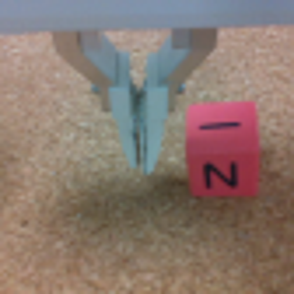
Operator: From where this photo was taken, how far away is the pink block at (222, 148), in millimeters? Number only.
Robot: 174
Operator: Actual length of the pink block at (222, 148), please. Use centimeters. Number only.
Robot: 4.7
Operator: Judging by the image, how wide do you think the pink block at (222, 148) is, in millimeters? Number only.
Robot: 32
